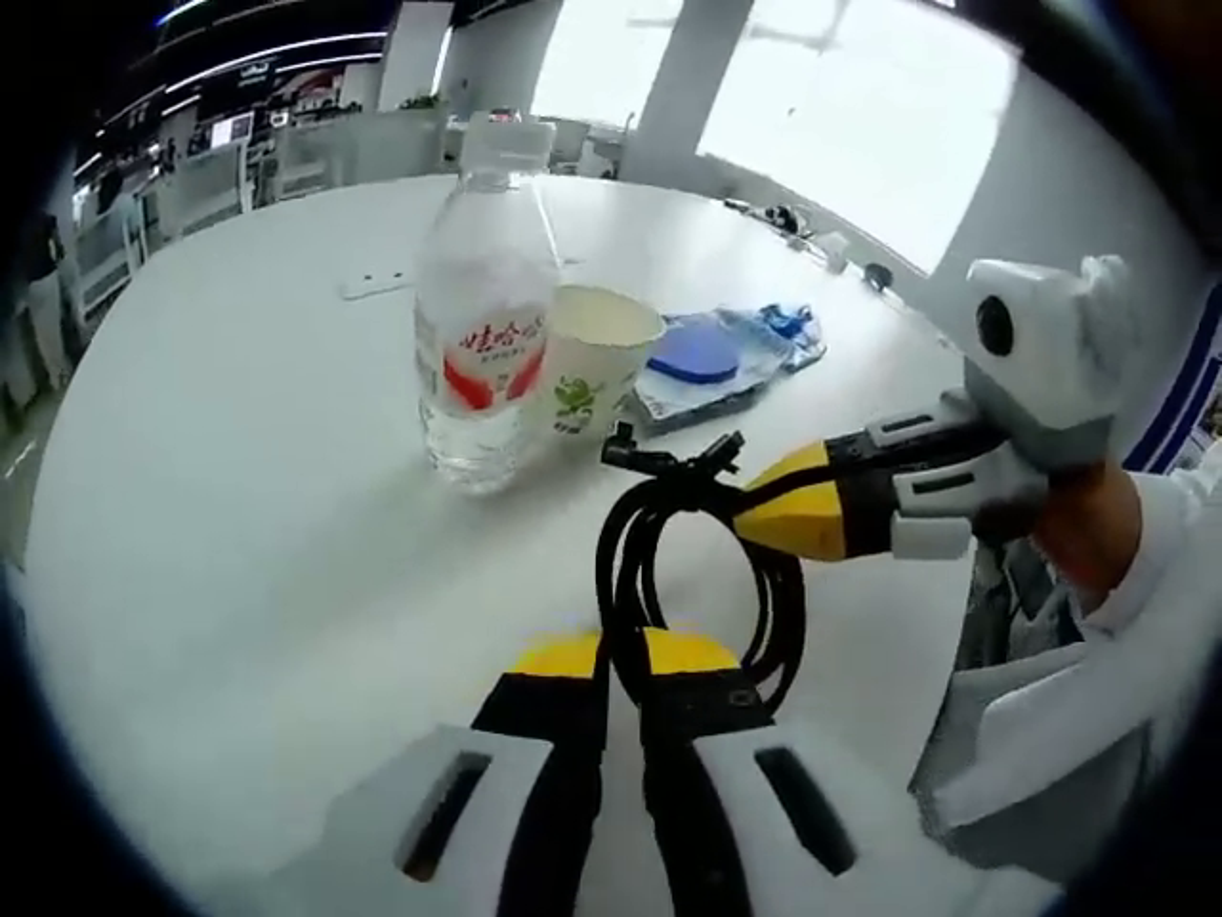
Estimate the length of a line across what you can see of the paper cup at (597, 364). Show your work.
Physical size: about 9.1 cm
Edges: (579, 437), (615, 295)
Size in the image = sqrt((615 - 579)^2 + (437 - 295)^2) = 146 px
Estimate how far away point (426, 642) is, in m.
0.148
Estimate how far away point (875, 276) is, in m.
1.198
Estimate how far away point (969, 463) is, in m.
0.110
